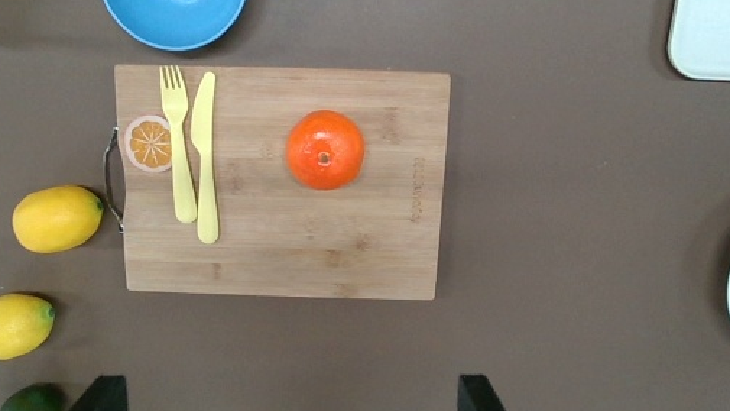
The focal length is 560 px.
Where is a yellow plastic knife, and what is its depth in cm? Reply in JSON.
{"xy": [201, 122], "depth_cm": 55.5}
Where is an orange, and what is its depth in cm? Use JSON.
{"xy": [327, 143], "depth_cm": 50.5}
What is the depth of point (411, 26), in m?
0.552
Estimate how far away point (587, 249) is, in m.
0.596
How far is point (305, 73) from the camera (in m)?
0.549
